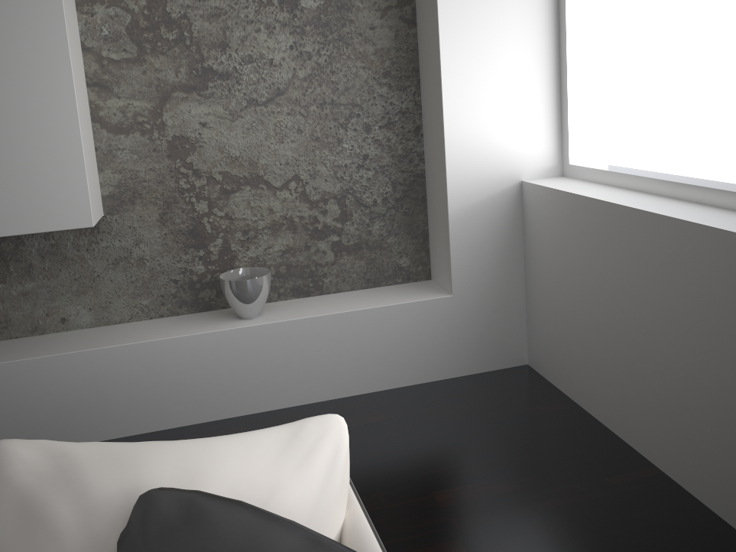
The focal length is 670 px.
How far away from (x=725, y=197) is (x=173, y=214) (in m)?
2.14

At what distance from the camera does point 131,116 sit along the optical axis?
278 cm

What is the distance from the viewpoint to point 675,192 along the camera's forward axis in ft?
7.59

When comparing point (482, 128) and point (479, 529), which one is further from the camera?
point (482, 128)

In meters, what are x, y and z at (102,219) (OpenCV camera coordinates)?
(-1.13, -0.24, 2.86)

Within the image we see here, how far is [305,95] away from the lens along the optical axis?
9.62 ft

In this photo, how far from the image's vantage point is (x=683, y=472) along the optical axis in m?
2.21

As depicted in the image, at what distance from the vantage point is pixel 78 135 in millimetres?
2497

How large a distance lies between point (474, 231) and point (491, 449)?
3.09ft

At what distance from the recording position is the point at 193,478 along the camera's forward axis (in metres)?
1.01

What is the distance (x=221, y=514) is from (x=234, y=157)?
2.23 meters

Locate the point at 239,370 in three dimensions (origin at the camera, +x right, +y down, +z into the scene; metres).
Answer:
(-0.54, 0.39, 2.88)

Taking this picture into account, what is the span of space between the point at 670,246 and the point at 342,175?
1.49 meters

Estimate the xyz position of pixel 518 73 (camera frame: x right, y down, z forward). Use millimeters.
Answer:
(659, -884, 2856)

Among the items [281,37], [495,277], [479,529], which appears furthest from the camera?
[495,277]

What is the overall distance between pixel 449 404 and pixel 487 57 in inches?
58.2

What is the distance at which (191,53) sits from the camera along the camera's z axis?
9.10 feet

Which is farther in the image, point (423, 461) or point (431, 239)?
point (431, 239)

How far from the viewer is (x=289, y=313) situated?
116 inches

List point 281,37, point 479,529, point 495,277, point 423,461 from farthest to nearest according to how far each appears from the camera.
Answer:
point 495,277, point 281,37, point 423,461, point 479,529

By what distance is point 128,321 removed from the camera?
300 cm

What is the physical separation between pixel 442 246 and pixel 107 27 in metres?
1.71
